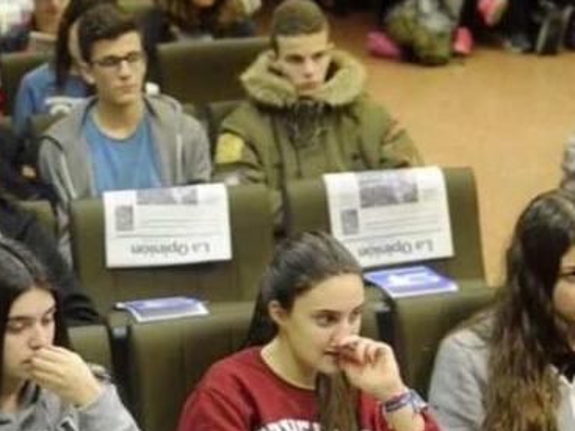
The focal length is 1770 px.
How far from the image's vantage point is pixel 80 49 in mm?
4625

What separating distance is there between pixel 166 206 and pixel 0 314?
134cm

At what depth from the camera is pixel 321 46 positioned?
4607mm

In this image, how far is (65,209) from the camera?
4.20 meters

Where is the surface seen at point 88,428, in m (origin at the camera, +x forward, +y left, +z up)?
(2.79, 0.32, -0.34)

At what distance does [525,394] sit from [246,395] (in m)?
0.47

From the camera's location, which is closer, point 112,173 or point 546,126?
point 112,173

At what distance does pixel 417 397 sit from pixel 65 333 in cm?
59

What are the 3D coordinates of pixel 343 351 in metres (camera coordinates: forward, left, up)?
(2.86, -0.09, -0.22)

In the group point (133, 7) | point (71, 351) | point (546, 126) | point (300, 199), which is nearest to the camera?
point (71, 351)

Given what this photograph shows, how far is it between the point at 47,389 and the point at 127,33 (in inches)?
70.7

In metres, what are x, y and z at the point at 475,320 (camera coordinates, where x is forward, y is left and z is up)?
(3.15, -0.33, -0.19)

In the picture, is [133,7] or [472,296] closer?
[472,296]

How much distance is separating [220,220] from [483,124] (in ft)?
12.4

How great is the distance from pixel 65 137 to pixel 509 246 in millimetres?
1722

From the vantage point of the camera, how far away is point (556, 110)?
26.0 feet

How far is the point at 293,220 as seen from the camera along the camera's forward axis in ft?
13.5

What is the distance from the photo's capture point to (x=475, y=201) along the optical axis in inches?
165

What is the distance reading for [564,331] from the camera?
3065mm

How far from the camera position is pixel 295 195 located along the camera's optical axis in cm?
410

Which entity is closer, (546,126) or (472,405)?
(472,405)

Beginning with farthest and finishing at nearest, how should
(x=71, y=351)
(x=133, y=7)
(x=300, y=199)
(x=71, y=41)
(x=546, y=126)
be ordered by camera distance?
(x=546, y=126), (x=133, y=7), (x=71, y=41), (x=300, y=199), (x=71, y=351)

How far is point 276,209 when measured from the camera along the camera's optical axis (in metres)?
4.44
